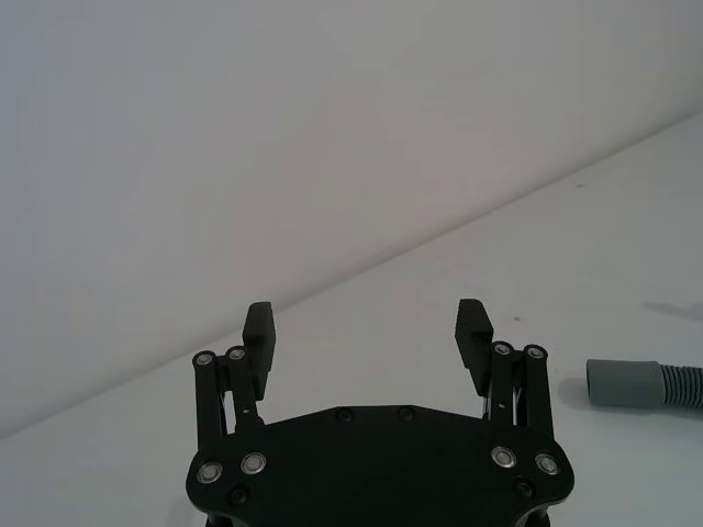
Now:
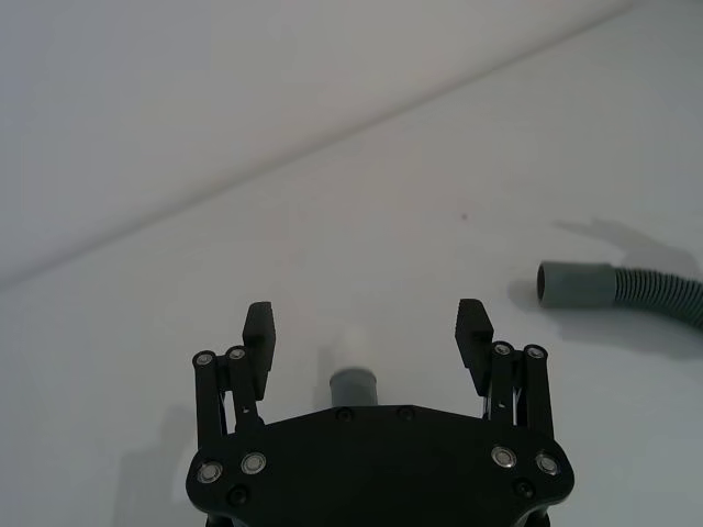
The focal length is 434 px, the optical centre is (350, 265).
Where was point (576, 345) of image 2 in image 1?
[629, 445]
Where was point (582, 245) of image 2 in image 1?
[637, 343]
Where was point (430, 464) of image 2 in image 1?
on the gripper
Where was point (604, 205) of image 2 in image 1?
[663, 304]
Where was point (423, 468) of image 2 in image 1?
on the gripper
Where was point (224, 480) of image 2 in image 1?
on the gripper
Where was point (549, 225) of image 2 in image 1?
[602, 324]
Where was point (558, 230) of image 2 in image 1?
[612, 328]
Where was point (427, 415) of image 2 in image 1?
on the gripper
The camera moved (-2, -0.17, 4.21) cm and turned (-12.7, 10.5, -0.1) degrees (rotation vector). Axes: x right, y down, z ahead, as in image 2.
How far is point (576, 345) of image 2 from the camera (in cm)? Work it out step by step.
In image 1: (629, 445)
Lens distortion: small
With the camera's turn undone = (629, 445) rotated by (12.7, -10.5, 0.1) degrees = (515, 330)
Shift in x = 515 - 576 = -61 px
Pixels from centre = 515 - 350 = 165 px
Depth = (focal length * move right - pixels from centre * move ahead) / shift = (434 * (-2) - 165 * 4.21) / (-61) = (-868 - 694.65) / (-61) = -1562.65 / (-61) = 25.6 cm
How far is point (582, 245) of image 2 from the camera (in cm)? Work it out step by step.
In image 1: (637, 343)
Lens distortion: small
With the camera's turn undone = (637, 343) rotated by (12.7, -10.5, 0.1) degrees = (531, 243)
Shift in x = 531 - 582 = -51 px
Pixels from centre = 531 - 350 = 181 px
Depth = (focal length * move right - pixels from centre * move ahead) / shift = (434 * (-2) - 181 * 4.21) / (-51) = (-868 - 762.01) / (-51) = -1630.01 / (-51) = 32.0 cm
